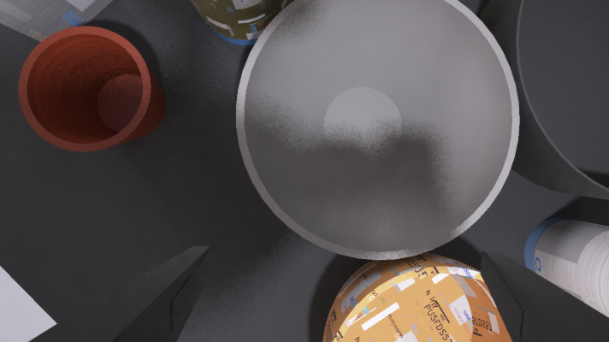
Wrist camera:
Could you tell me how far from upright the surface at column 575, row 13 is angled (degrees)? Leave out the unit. 90
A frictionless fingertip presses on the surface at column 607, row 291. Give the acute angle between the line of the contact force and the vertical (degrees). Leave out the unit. 90
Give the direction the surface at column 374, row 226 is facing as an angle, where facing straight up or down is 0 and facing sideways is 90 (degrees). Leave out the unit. 62
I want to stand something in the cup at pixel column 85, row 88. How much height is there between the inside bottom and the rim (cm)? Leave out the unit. 6.4
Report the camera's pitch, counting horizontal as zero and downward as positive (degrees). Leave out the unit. 89
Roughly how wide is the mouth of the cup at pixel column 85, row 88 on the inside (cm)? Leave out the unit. 6.2
